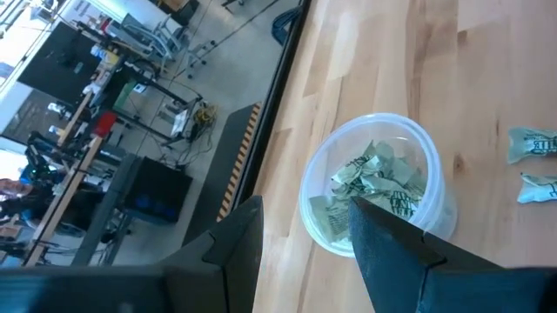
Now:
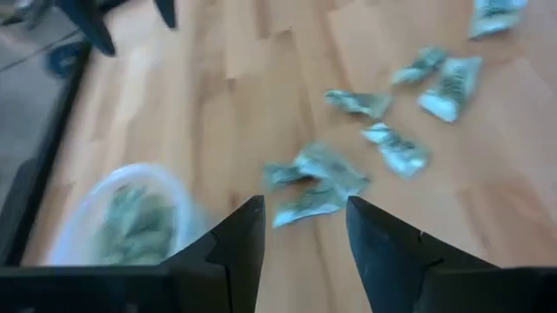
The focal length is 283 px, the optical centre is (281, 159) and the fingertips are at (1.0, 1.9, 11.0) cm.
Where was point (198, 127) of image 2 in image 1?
[417, 83]
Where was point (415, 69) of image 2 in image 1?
out of view
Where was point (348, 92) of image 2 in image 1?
out of view
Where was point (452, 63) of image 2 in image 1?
out of view
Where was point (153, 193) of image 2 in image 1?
[397, 139]
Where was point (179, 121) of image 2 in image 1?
[395, 76]
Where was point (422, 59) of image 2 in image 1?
out of view
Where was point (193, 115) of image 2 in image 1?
[411, 70]
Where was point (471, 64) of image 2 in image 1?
out of view
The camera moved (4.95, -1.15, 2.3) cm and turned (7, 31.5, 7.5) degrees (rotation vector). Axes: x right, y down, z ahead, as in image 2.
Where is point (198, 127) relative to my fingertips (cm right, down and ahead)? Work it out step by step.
In image 1: (417, 83)
Lens distortion: small
With the camera's turn undone = (417, 83) rotated by (-7, -31.5, -7.5) degrees = (244, 119)
Parallax in x = 244 - 198 = 46 px
Pixels from centre = 244 - 281 = -37 px
Depth = (focal length * move right - pixels from centre * move ahead) / parallax = (283 * 4.95 - (-37) * 2.3) / 46 = (1400.85 - (-85.1)) / 46 = 1485.95 / 46 = 32.3 cm
Right of the camera = (x - centre x) * depth / focal length = (198 - 281) * 32.3 / 283 = -9.5 cm
Down from the camera = (y - centre y) * depth / focal length = (127 - 159) * 32.3 / 283 = -3.7 cm
Offset = (right, down, depth) - fingertips = (-9.5, -3.7, 32.3) - (1.0, 1.9, 11.0) = (-10.5, -5.6, 21.3) cm
Would the fingertips close on that exact spot? no
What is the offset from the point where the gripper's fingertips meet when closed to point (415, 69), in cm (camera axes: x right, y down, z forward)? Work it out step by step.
In image 1: out of view, so can't triangulate
Depth ≈ 23.1 cm
Right of the camera ≈ 11.1 cm
Down from the camera ≈ -7.4 cm
Offset = (right, down, depth) - fingertips = (11.1, -7.4, 23.1) - (1.0, 1.9, 11.0) = (10.1, -9.3, 12.1) cm
Would the fingertips close on that exact spot? no
